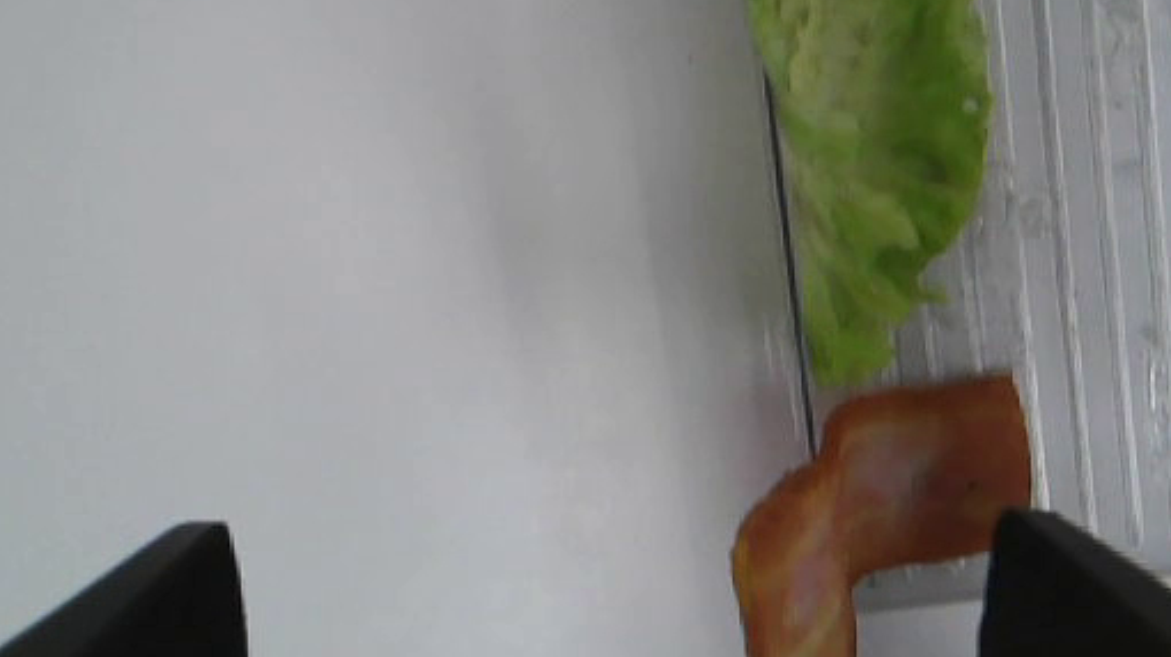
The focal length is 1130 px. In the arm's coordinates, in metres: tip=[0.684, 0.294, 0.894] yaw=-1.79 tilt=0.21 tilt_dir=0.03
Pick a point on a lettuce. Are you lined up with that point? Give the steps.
Lettuce: at (869, 33)
Going straight down, the gripper lands at: (634, 324)
Offset right in the image ~ 0.052 m
Offset up in the image ~ 0.070 m
Image right, in the arm's axes = (cos(yaw), sin(yaw)) = (cos(-1.79), sin(-1.79)) = (-0.217, -0.976)
Image up, in the arm's axes = (-sin(yaw), cos(yaw)) = (0.976, -0.217)
Move = offset right * image right + offset up * image up = 0.052 * (-0.217, -0.976) + 0.070 * (0.976, -0.217) = (0.057, -0.066) m
Goal = tip + move = (0.684, 0.294) + (0.057, -0.066) = (0.741, 0.228) m
Length of the move = sqrt(0.057**2 + (-0.066)**2) = 0.087 m
Lined up (within 0.02 m)? 0.087 >= 0.02, so no
